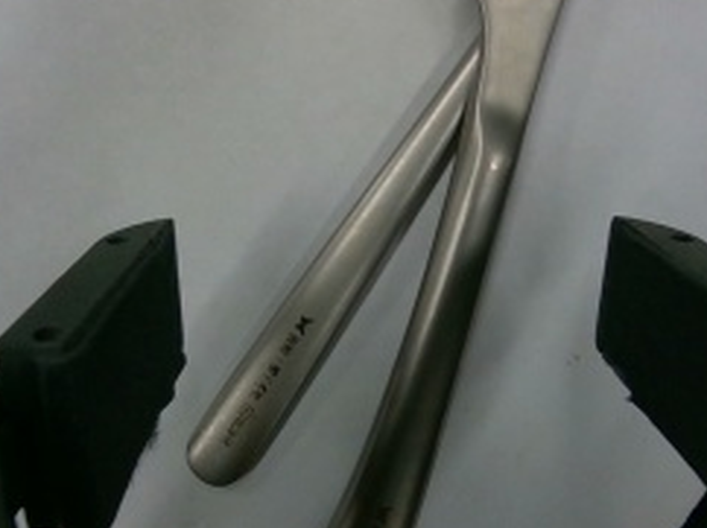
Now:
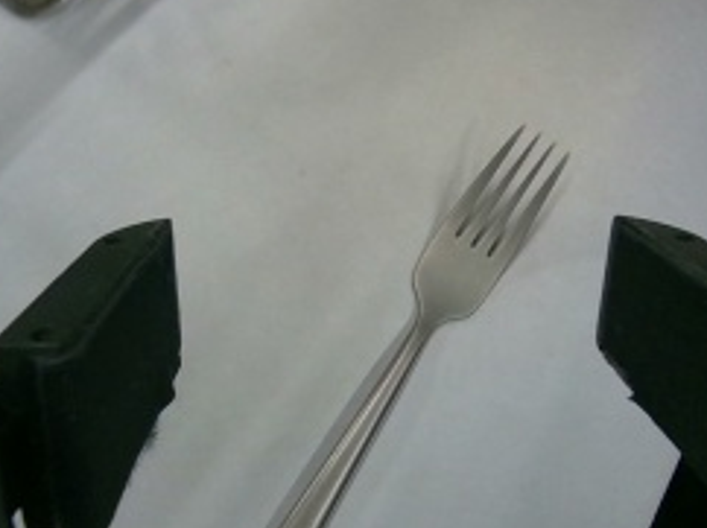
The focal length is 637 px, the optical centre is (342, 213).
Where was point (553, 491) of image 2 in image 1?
out of view
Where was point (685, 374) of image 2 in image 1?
on the gripper
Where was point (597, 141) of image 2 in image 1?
out of view
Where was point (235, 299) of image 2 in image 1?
out of view
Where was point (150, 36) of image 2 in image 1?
out of view
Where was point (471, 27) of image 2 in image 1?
out of view
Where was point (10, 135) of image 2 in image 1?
out of view
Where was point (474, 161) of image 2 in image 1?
out of view
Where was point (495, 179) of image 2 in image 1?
out of view
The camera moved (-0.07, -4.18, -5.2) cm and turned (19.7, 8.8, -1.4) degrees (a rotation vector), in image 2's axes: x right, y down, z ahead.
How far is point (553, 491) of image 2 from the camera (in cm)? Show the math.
Match in image 1: out of view, so can't triangulate
Depth ~ 18.1 cm
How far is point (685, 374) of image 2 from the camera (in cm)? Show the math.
Match in image 1: it moves with the camera, so can't triangulate
Depth ~ 8.3 cm
